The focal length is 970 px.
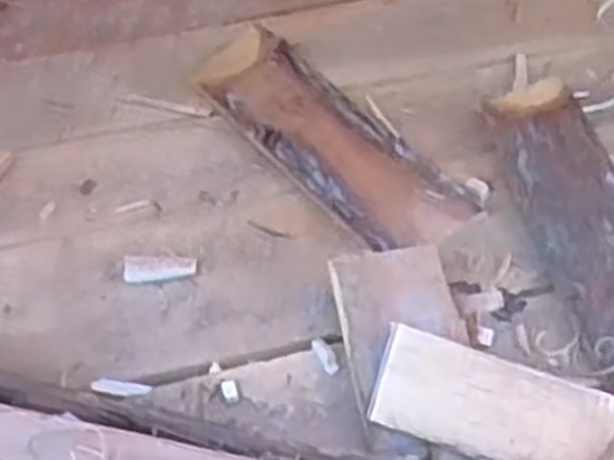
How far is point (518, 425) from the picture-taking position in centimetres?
56.9

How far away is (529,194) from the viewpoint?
689 mm

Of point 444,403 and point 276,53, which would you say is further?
point 276,53

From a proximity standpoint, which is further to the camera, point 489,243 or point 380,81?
point 380,81

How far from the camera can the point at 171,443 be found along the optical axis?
0.52 meters

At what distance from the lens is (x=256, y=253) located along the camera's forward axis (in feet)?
2.19

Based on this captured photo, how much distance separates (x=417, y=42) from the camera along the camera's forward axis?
806mm

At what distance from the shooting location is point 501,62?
79.6cm

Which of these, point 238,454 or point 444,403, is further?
point 444,403

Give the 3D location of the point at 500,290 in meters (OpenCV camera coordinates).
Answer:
(0.128, 0.040, 0.658)

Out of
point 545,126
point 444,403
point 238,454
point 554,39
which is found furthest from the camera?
point 554,39

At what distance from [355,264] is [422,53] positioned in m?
0.25

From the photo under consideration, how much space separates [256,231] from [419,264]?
11.9 centimetres

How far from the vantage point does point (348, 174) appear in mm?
689

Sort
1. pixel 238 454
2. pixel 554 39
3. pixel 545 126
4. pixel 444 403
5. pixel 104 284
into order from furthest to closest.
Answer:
1. pixel 554 39
2. pixel 545 126
3. pixel 104 284
4. pixel 444 403
5. pixel 238 454

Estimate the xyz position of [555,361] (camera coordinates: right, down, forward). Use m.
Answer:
(0.156, 0.083, 0.624)

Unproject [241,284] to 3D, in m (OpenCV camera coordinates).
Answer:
(-0.044, 0.036, 0.651)

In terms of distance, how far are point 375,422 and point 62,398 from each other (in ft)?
0.60

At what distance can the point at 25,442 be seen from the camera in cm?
51.6

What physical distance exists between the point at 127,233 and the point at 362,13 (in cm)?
29.4

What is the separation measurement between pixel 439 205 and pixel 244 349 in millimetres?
169

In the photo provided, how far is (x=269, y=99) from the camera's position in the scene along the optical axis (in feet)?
2.40

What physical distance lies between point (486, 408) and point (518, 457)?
3.2 cm
